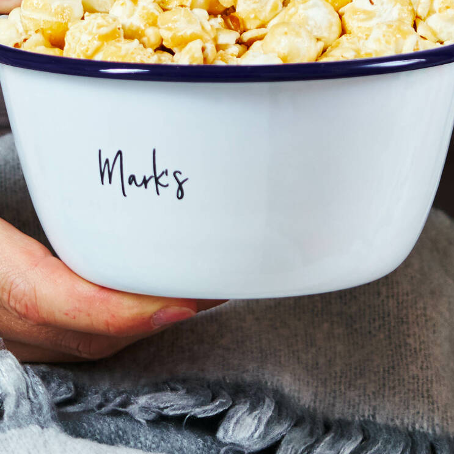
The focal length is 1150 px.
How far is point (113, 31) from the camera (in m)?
0.354
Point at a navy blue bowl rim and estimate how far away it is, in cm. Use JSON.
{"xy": [229, 73], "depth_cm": 32.8}
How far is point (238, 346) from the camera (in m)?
0.488
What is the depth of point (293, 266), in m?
0.367
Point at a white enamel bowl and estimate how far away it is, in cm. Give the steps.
Position in the image: (233, 166)
Edges: (23, 166), (440, 166)
Apparent span = 440 - 23 = 417 px
Real span: about 12.9 cm
Distance from the camera = focal length * real span / apparent span = 1150 * 12.9 / 417 = 35.6 cm
